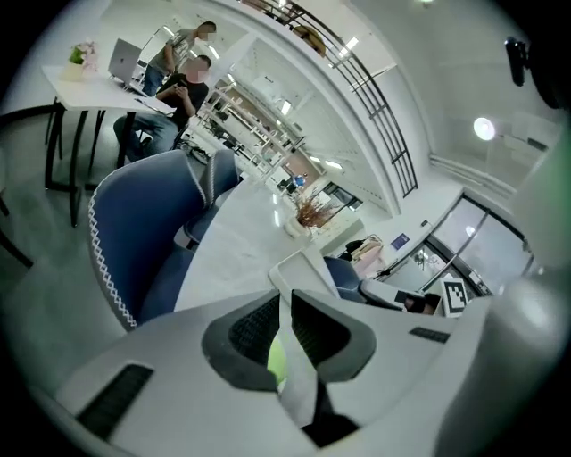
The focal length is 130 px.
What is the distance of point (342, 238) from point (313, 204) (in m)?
3.98

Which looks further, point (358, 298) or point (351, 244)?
point (351, 244)

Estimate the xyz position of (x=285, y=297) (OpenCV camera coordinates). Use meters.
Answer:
(0.004, 0.187, 0.328)

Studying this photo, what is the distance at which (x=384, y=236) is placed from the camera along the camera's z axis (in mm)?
3307

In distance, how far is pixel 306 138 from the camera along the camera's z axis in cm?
221.7

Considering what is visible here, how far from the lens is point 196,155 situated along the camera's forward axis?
183.0 cm

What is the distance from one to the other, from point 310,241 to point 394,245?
3.42 metres

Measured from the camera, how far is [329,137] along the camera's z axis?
3.49 m

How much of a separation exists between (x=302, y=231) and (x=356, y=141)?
2.66 metres

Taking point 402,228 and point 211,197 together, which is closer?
point 211,197

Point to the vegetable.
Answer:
(278, 362)

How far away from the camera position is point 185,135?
2240 mm

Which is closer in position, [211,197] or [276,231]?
[211,197]

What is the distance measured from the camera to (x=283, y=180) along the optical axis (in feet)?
17.77

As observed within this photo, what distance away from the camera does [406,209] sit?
10.353ft

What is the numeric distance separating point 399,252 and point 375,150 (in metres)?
2.52

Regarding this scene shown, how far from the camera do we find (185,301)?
16.3 cm

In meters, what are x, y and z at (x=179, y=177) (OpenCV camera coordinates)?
(-0.280, -0.132, 0.298)
